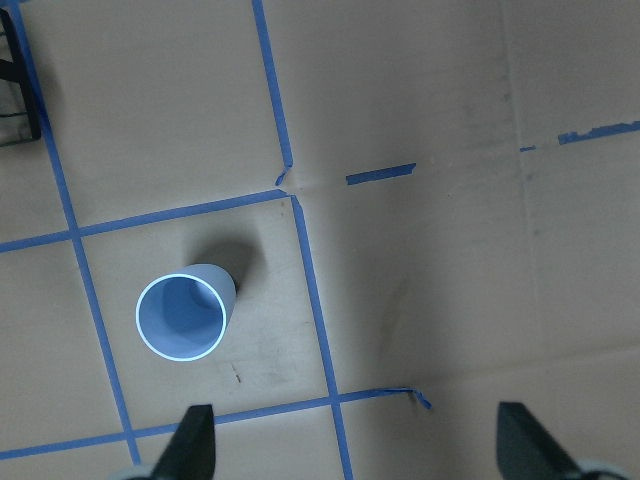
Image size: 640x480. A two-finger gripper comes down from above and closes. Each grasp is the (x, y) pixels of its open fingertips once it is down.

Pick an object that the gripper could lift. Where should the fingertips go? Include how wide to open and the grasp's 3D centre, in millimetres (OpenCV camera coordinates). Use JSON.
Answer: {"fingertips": [[150, 277], [223, 343]], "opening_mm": 90, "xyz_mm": [-126, 66, 426]}

